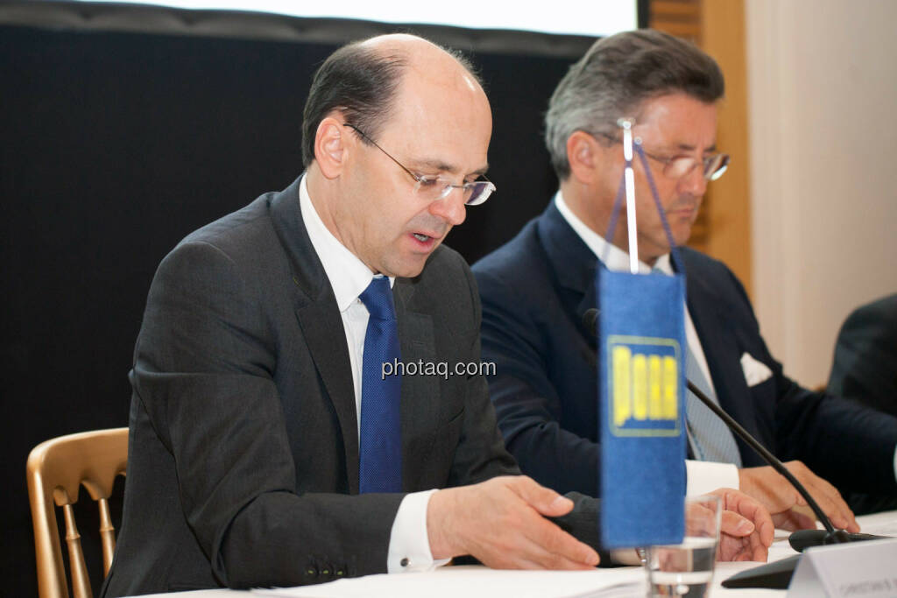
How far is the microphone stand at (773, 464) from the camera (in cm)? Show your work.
Edges: (688, 379), (840, 541)
Real span parallel to the image plane ≈ 21.3 cm
Apparent span = √((840 - 688)² + (541 - 379)²) = 222 px
Focal length ≈ 2610 px
Depth = focal length × real span / apparent span = 2610 × 21.3 / 222 = 250.4 cm
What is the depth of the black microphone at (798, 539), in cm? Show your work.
Edges: (586, 312), (868, 540)
Real span parallel to the image plane ≈ 34.4 cm
Apparent span = √((868 - 586)² + (540 - 312)²) = 363 px
Depth = focal length × real span / apparent span = 2610 × 34.4 / 363 = 247.3 cm
